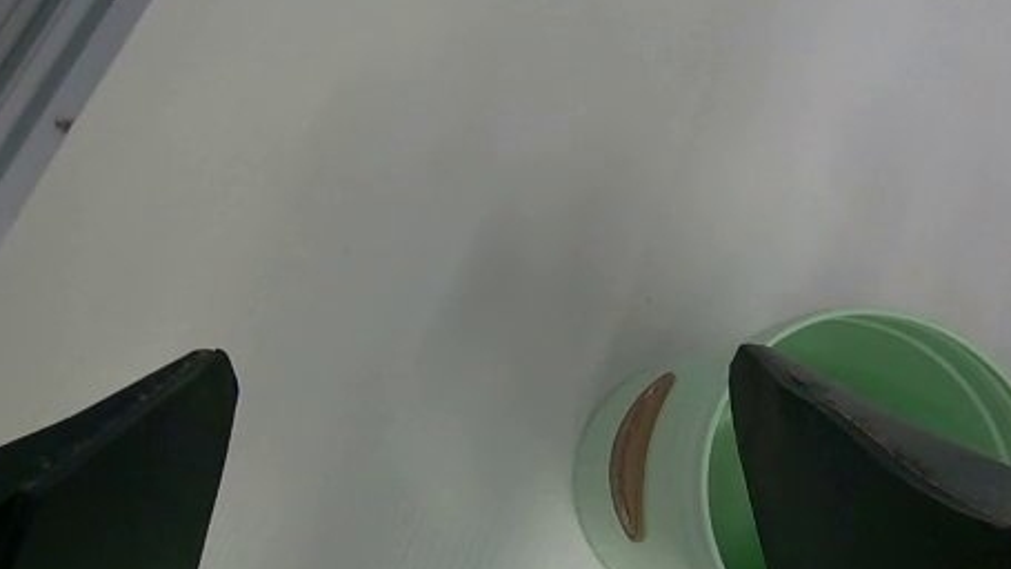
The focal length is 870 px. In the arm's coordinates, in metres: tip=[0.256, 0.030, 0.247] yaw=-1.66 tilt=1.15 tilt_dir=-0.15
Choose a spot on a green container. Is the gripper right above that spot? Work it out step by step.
Green container: pixel (663, 492)
Where the gripper would land: (414, 449)
Offset right in the picture ≈ 0.069 m
Offset up in the picture ≈ -0.019 m
Picture right, in the arm's axes = (cos(yaw), sin(yaw)) = (cos(-1.66), sin(-1.66)) = (-0.089, -0.996)
Picture up, in the arm's axes = (-sin(yaw), cos(yaw)) = (0.996, -0.089)
Move = offset right × picture right + offset up × picture up = 0.069 × (-0.089, -0.996) + (-0.019) × (0.996, -0.089) = (-0.025, -0.067) m
New position = tip + move = (0.256, 0.030) + (-0.025, -0.067) = (0.231, -0.037) m
Length of the move = √((-0.025)² + (-0.067)²) = 0.072 m
Lined up (within 0.02 m)? 0.072 ≥ 0.02, so no
